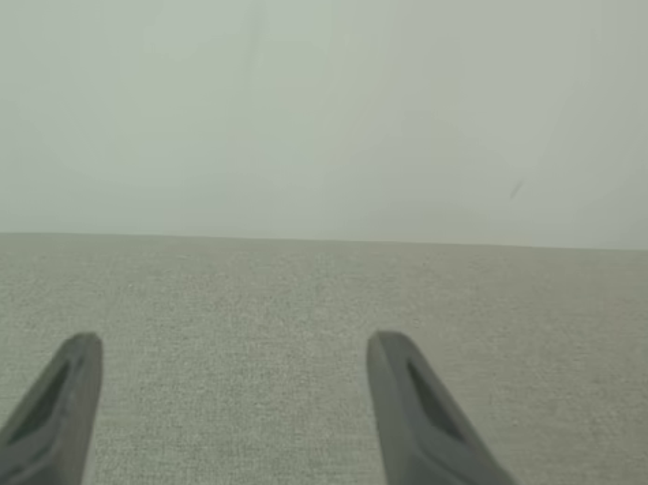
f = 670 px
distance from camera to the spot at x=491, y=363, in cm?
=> I'd estimate 34.9 cm.
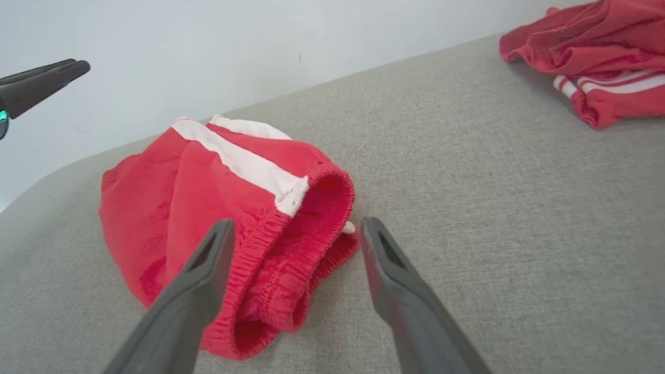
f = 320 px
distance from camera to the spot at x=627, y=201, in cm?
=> I'd estimate 17.4 cm.
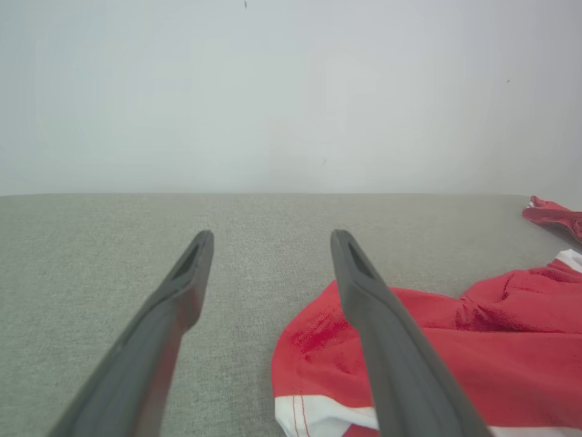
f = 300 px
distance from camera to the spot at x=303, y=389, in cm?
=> I'd estimate 16.8 cm.
